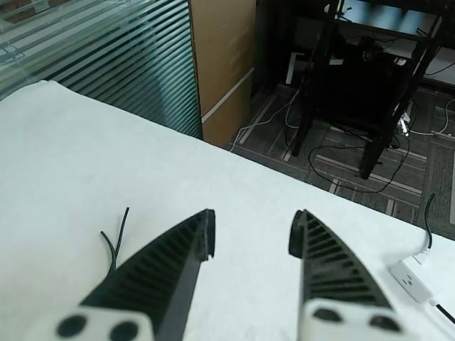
Input: Would a ruler show the small white connector block at 408,271 as wider than 8 centimeters?
Output: Nope
Input: Tell me the distance from the camera to the small white connector block at 408,271.
Output: About 37 centimeters
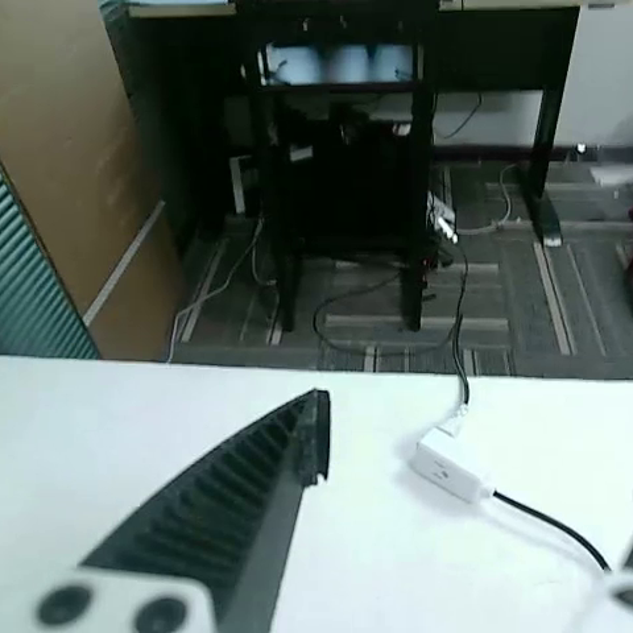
Input: Tell me the distance from the camera to the small white connector block at 443,460.
Output: About 38 centimeters
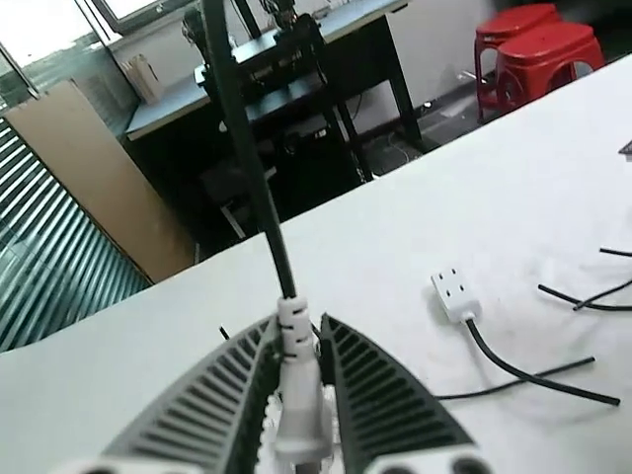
Input: Tell me the distance from the camera to the white plug at 459,303.
Output: About 36 centimeters
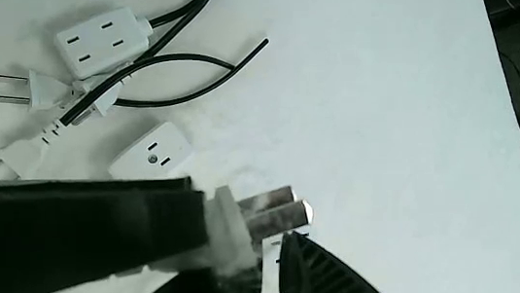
Input: Tell me the distance from the camera to the white plug at 95,46.
Output: About 27 centimeters
